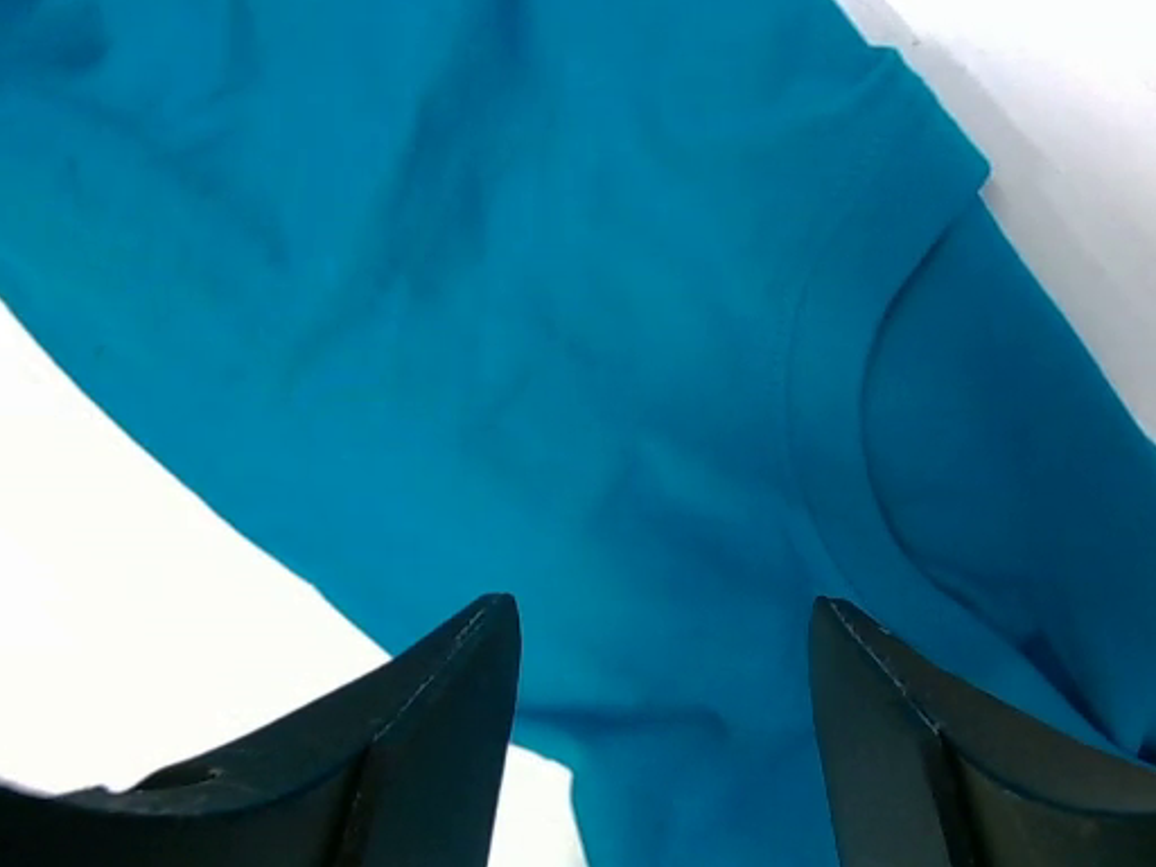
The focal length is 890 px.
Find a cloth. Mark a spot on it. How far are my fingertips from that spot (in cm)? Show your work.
Where the fingertips would meet: pixel (660, 613), depth ≈ 14.9 cm
Cloth: pixel (484, 267), depth ≈ 20.1 cm
Forward = object depth - fingertip depth = 20.1 - 14.9 = 5.2 cm
Right of the fingertips ≈ -4.0 cm
Down from the fingertips ≈ -7.1 cm
Distance = sqrt(forward^2 + right^2 + down^2) = sqrt(5.2^2 + (-4.0)^2 + (-7.1)^2) = 9.7 cm
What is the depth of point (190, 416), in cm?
22.4
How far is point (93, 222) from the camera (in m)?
0.210
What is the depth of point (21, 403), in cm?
23.9
